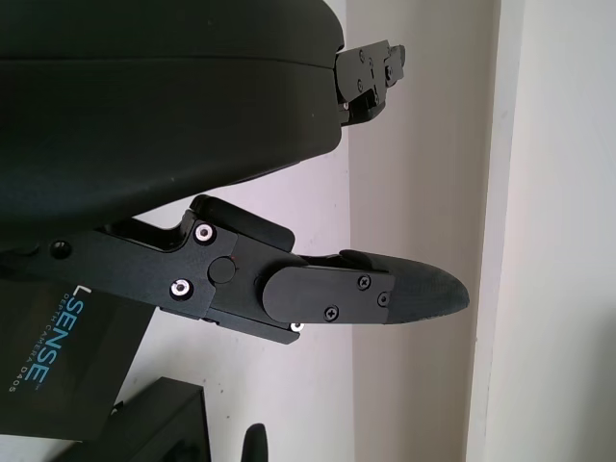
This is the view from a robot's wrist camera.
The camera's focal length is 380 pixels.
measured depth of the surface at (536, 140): 0.441 m
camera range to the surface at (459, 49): 0.425 m
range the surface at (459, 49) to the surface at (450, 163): 0.128 m
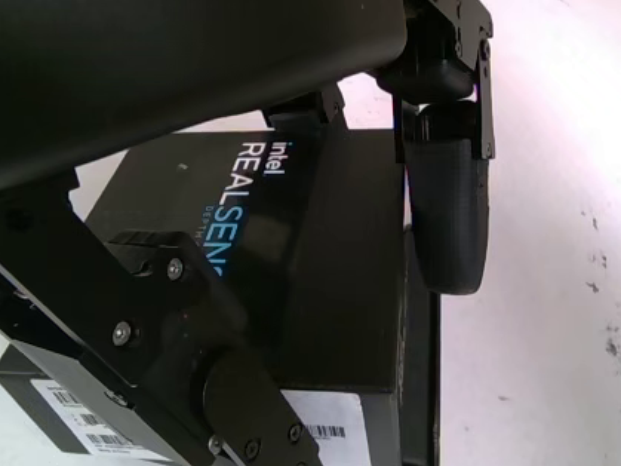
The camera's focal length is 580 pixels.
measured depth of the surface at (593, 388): 0.239 m
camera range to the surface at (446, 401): 0.217 m
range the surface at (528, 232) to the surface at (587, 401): 0.081 m
